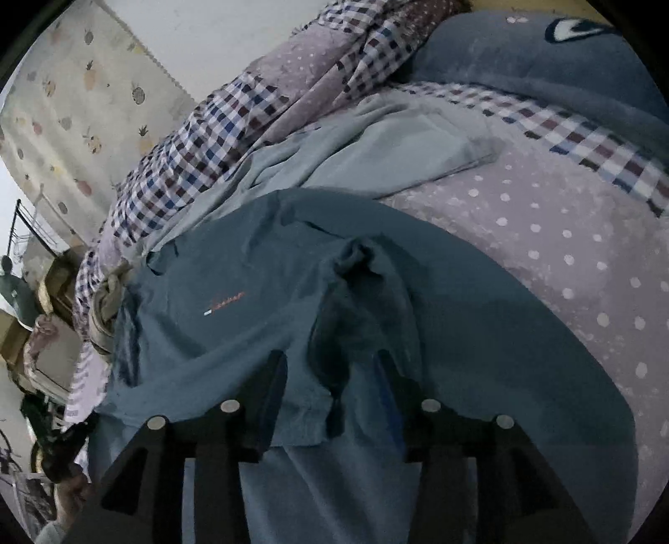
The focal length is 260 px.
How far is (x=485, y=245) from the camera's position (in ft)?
0.543

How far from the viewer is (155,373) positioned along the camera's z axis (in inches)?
9.97

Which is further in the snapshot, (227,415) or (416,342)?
(416,342)

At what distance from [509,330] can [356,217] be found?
0.148 meters

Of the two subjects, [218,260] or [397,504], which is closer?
[397,504]

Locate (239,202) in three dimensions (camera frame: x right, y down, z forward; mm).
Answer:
(-149, -145, 389)

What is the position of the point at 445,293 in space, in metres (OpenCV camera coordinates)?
(0.072, 0.002, 0.149)

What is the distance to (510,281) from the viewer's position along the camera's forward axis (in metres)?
0.129

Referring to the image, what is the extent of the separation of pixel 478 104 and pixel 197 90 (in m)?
1.058

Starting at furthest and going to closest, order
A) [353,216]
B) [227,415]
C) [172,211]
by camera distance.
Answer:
1. [172,211]
2. [353,216]
3. [227,415]

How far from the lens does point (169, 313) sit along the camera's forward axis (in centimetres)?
30.3

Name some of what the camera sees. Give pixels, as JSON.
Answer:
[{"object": "blue shirt", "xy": [259, 318]}]

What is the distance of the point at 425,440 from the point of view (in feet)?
0.212

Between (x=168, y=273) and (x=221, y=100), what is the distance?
1.602ft

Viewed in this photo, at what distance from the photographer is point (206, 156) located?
21.41 inches

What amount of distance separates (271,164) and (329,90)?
295mm

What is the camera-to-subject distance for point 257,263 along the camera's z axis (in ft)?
0.834

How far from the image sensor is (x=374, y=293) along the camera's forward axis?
17.1 centimetres
